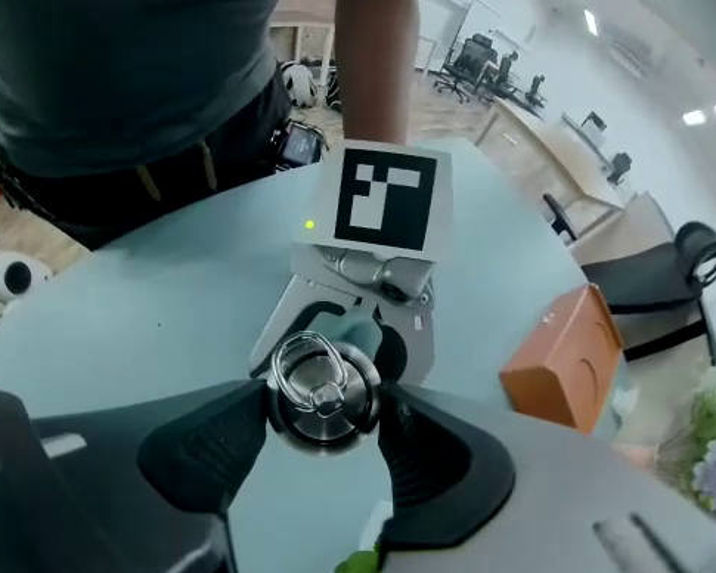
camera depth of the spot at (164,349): 0.182 m
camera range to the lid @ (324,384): 0.087 m
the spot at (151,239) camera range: 0.215 m
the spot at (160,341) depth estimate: 0.183 m
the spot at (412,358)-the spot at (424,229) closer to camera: the spot at (424,229)
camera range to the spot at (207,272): 0.224 m
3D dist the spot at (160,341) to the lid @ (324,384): 0.223 m
